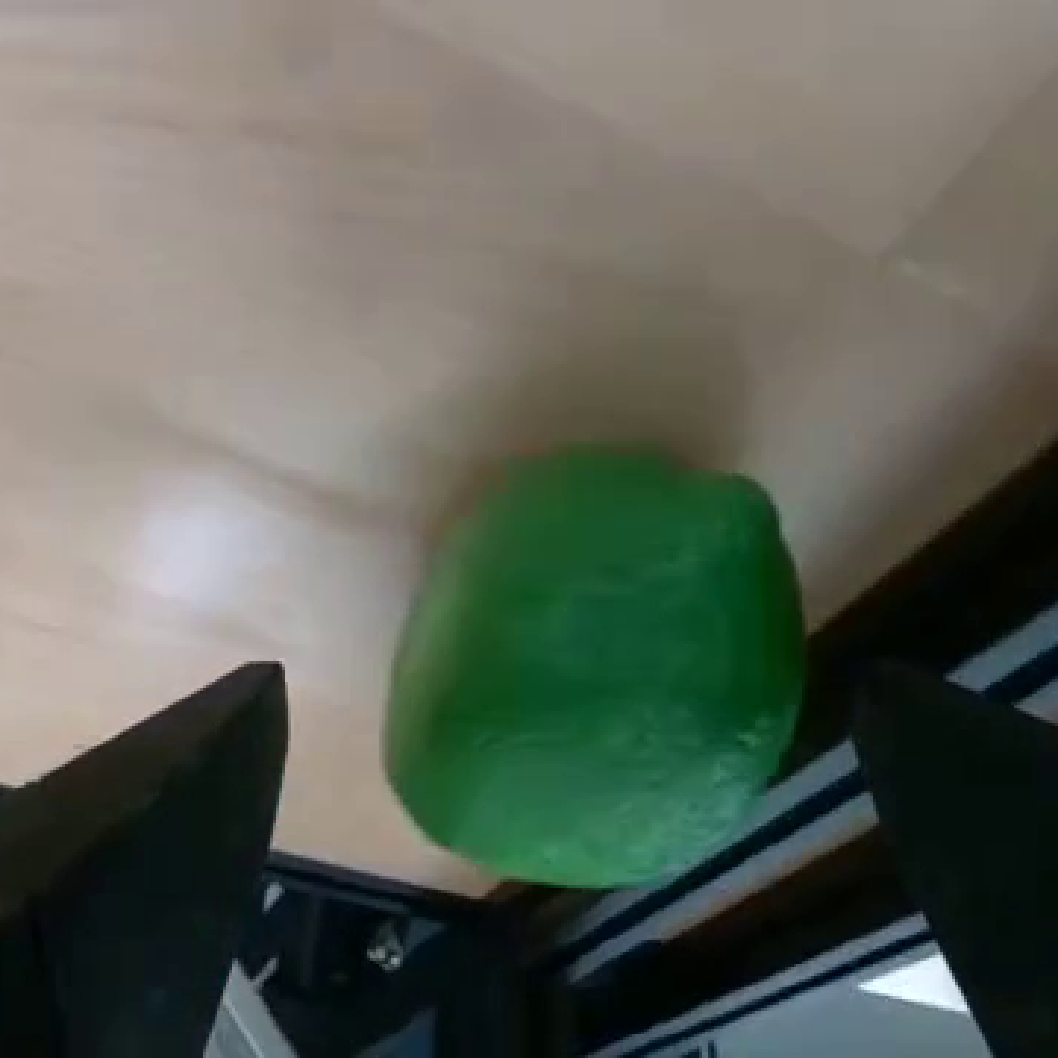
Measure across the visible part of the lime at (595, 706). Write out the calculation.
Actual span ~ 5.1 cm
Endpoints: (577, 886), (621, 450)
Apparent span = sqrt((621 - 577)**2 + (886 - 450)**2) = 438 px
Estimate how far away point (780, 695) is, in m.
0.105
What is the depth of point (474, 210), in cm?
9.7
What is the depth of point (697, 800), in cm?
10.2
